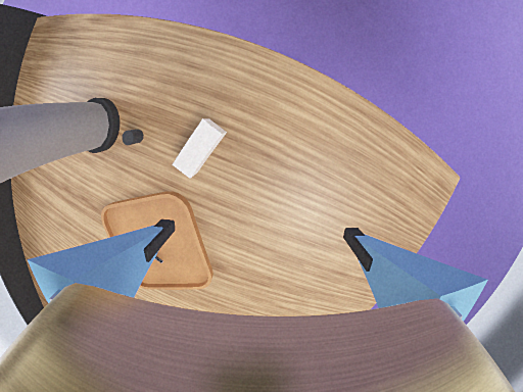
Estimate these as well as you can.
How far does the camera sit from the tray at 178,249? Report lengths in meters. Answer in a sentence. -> The camera sees the tray at 178,249 at a depth of 0.339m.
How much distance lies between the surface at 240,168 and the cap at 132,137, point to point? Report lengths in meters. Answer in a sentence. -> The Euclidean distance from the surface at 240,168 to the cap at 132,137 measures 0.161m.
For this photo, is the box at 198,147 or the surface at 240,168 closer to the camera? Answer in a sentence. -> For the box at 198,147 versus the surface at 240,168, closer to the camera is the box at 198,147.
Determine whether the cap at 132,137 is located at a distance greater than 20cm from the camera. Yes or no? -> yes
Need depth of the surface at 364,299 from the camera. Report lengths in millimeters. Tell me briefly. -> Measured from the camera, the surface at 364,299 is 381mm away.
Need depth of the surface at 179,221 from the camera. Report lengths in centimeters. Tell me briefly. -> From the lens, the surface at 179,221 is about 32.1cm away.
